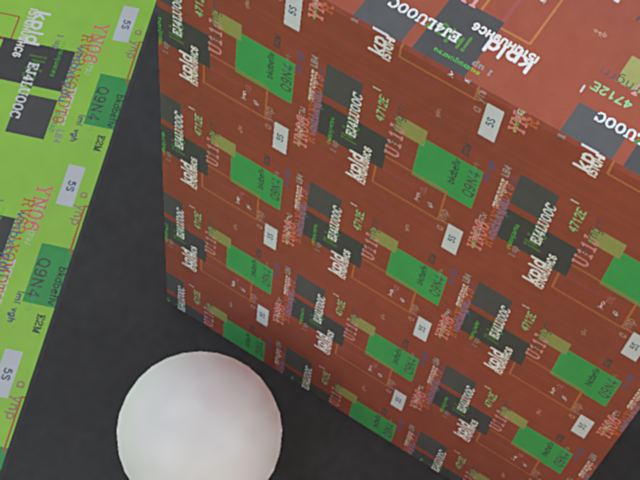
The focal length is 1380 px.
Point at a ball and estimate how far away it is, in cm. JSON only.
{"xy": [199, 422], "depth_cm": 45.1}
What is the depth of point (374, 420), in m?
0.506
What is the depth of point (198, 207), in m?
0.457
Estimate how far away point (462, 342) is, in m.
0.423
